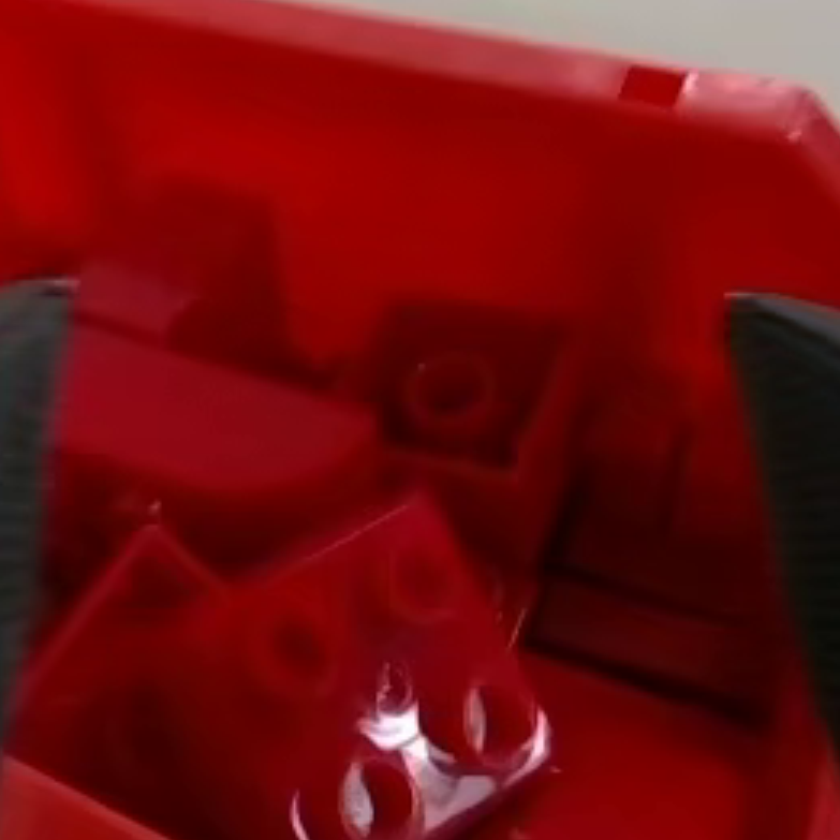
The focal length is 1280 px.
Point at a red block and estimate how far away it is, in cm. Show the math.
Position in the image: (352, 712)
Opposite edges: (191, 803), (501, 631)
Size in pixels = sqrt((501 - 191)^2 + (803 - 631)^2) = 355 px
True size ≈ 4.1 cm
Depth = focal length * true size / size in pixels = 1280 * 4.1 / 355 = 14.8 cm
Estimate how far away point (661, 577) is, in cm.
17.7
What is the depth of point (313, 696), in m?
0.14
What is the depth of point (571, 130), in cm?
17.2
